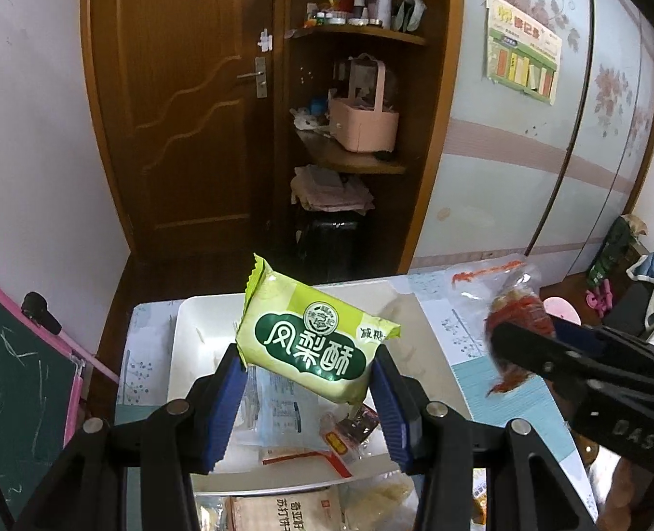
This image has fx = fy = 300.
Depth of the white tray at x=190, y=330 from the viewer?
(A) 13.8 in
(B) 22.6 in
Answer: A
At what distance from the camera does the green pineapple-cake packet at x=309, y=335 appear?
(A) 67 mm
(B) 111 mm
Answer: B
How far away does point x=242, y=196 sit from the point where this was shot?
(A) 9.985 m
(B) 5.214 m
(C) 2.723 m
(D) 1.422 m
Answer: D
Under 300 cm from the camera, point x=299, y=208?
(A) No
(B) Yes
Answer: B
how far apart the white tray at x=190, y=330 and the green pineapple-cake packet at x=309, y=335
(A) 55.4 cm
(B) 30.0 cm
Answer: B
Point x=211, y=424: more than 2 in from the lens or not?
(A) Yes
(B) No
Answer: A
